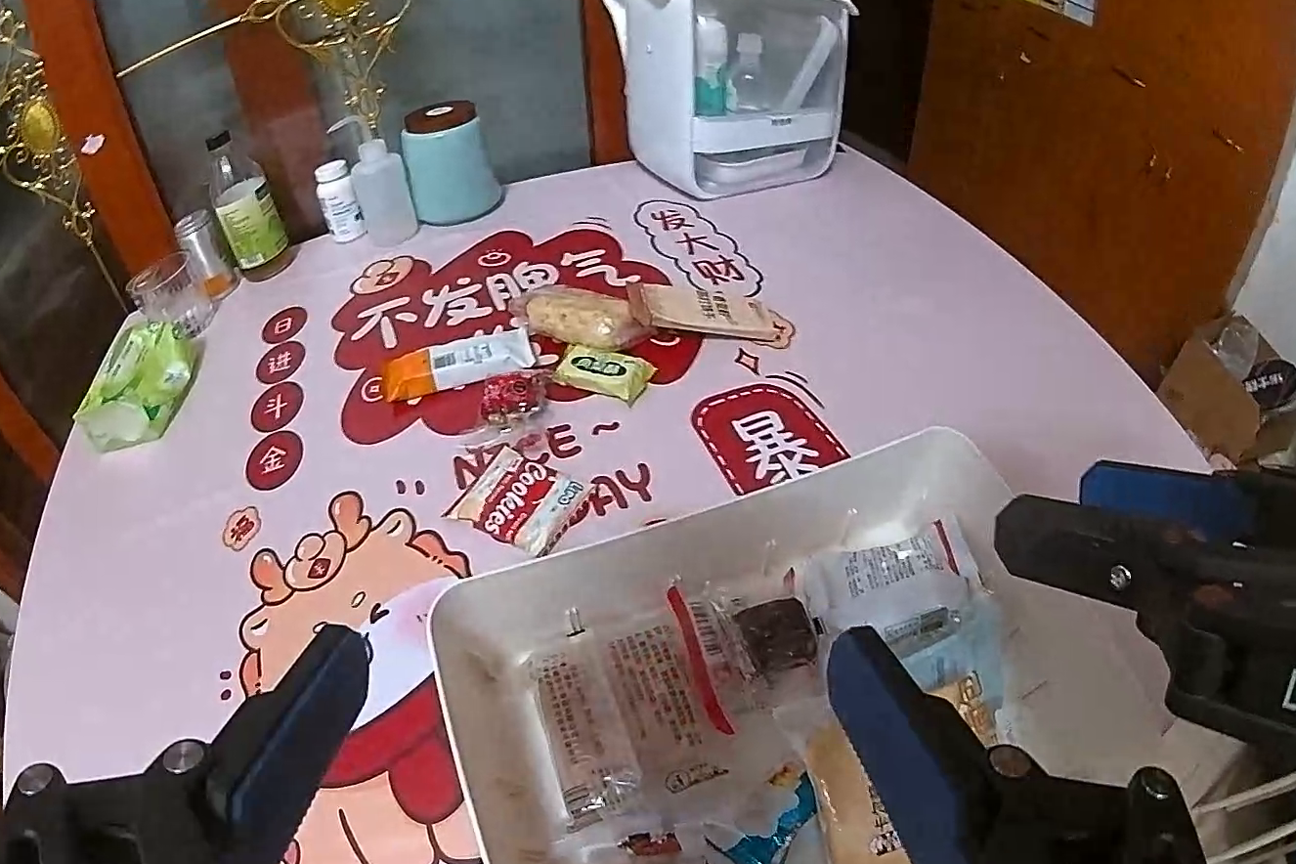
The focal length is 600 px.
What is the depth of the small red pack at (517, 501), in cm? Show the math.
Real span ≈ 5.9 cm
Edges: (498, 540), (538, 461)
Span in the image = sqrt((538 - 498)^2 + (540 - 461)^2) = 89 px
Distance = focal length * real span / span in the image = 600 * 5.9 / 89 = 39.8 cm
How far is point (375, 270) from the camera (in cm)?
61.1
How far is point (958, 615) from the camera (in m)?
0.262
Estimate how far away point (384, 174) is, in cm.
58.4
